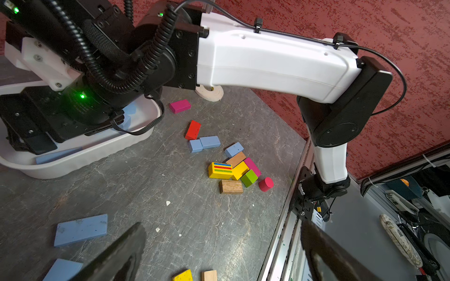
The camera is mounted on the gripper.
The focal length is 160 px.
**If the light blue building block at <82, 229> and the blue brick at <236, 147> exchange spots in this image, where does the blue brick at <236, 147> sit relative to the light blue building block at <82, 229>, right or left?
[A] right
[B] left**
B

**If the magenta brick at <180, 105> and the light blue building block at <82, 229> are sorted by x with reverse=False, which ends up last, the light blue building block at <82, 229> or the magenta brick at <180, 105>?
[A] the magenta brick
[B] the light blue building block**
A

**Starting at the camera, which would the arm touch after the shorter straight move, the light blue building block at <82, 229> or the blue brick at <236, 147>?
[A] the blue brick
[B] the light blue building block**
B

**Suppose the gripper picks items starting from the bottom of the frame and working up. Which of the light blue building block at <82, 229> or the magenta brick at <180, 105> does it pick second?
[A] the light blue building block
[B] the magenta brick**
B

